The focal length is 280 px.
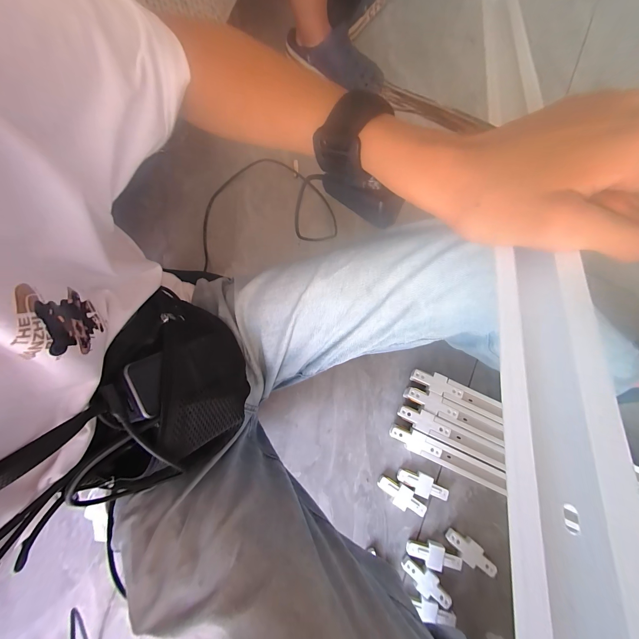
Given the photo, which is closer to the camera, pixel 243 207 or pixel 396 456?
pixel 396 456

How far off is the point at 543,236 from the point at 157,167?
2.275 feet

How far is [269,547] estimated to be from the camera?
25.1 cm

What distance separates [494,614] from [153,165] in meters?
1.017

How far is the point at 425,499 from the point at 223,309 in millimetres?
470

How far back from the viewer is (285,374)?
368 millimetres

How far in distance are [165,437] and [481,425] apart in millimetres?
487

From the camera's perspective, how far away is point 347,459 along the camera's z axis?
0.500 metres

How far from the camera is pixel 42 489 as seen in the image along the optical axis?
0.761ft

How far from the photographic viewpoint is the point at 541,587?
0.083 meters

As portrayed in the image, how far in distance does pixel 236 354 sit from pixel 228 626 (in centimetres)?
23.2

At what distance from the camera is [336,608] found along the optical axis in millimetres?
214

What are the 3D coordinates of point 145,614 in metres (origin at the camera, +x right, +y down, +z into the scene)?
(-0.153, 0.259, 0.243)

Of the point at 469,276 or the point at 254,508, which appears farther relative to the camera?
the point at 254,508

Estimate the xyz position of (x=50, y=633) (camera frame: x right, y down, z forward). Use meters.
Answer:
(-0.420, 0.489, 0.431)

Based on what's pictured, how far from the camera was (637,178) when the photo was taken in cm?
11.7

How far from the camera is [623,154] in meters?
0.115

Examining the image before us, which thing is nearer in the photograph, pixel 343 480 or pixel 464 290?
pixel 464 290

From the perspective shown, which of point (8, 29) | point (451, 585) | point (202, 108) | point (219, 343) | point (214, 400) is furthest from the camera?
point (451, 585)

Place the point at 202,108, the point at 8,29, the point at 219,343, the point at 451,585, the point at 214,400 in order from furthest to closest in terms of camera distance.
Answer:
the point at 451,585
the point at 219,343
the point at 214,400
the point at 202,108
the point at 8,29

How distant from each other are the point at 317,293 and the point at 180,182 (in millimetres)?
512

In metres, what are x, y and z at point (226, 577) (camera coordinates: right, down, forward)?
(-0.079, 0.218, 0.234)

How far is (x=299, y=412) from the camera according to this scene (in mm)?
516
